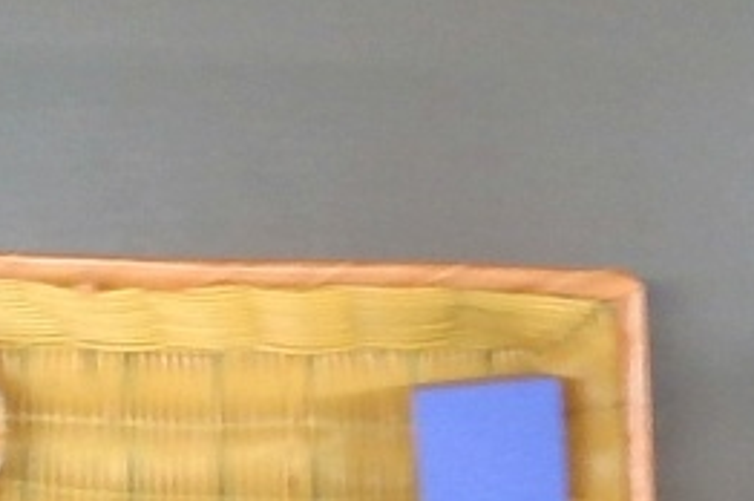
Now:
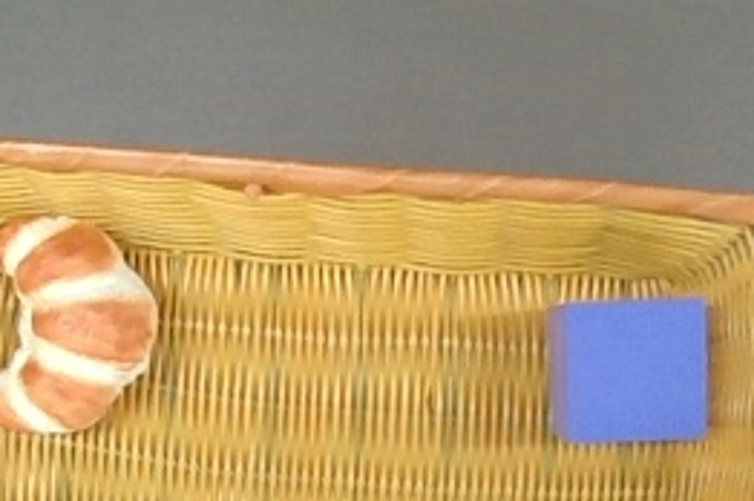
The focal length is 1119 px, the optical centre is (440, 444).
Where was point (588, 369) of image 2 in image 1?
[443, 457]
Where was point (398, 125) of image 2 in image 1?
[245, 201]
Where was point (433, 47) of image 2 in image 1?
[277, 118]
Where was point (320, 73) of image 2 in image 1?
[161, 150]
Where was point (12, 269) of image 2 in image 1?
out of view
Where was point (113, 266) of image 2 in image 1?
out of view
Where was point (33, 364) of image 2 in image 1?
out of view
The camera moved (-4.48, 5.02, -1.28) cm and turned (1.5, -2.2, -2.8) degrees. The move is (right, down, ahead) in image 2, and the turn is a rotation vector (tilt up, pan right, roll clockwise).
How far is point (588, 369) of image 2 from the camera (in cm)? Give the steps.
Same point in image 1: (443, 457)
Lens distortion: small
Without the rotation = (443, 457) rotated by (-1.5, 2.2, 2.8) degrees = (485, 488)
Shift in y = 488 - 369 = 119 px
Pixels from centre = 488 - 444 = 44 px
Depth = (focal length * move down - pixels from centre * move ahead) / shift = (1119 * 5.02 - 44 * (-1.28)) / 119 = (5617.38 - (-56.32)) / 119 = 5673.7 / 119 = 47.7 cm
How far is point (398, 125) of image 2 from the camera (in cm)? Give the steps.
Same point in image 1: (245, 201)
Lens distortion: small
Without the rotation = (245, 201) rotated by (-1.5, 2.2, 2.8) degrees = (301, 225)
Shift in y = 225 - 125 = 100 px
Pixels from centre = 225 - 444 = -219 px
Depth = (focal length * move down - pixels from centre * move ahead) / shift = (1119 * 5.02 - (-219) * (-1.28)) / 100 = (5617.38 - 280.32) / 100 = 5337.06 / 100 = 53.4 cm
